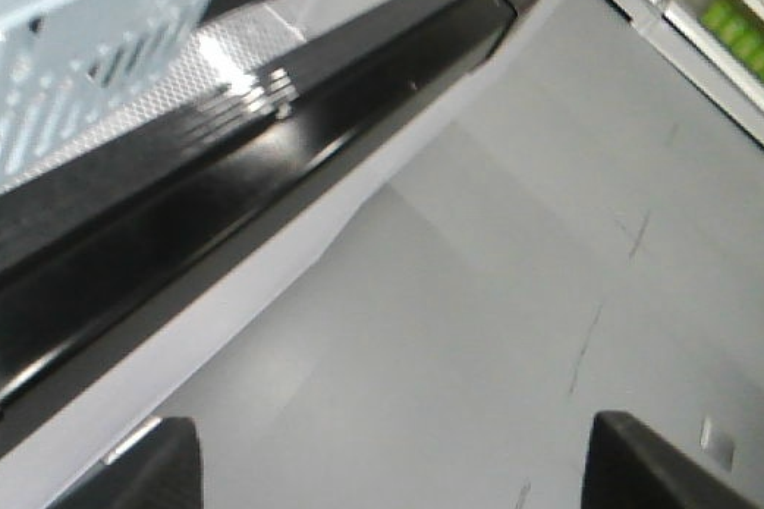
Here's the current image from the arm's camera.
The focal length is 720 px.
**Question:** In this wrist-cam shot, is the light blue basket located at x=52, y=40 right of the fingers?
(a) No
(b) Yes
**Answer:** a

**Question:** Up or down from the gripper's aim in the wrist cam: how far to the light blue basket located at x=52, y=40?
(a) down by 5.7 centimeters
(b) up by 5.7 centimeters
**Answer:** b

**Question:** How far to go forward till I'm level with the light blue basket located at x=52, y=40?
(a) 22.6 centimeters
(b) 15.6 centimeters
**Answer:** b

